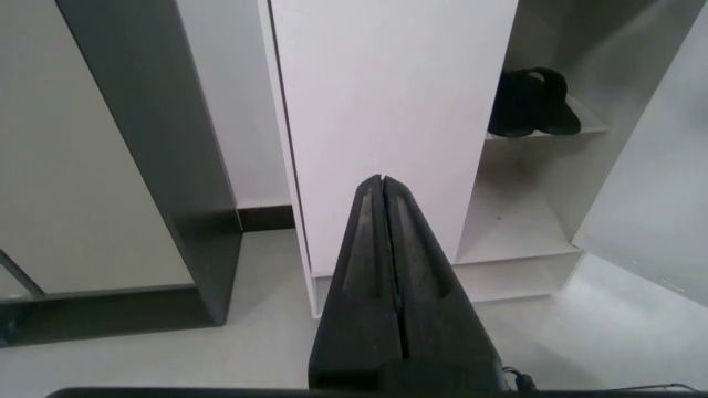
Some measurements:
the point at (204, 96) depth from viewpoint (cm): 68.7
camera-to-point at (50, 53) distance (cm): 35.8
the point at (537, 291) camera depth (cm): 72.5
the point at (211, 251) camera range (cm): 67.6
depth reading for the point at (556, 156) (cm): 70.5
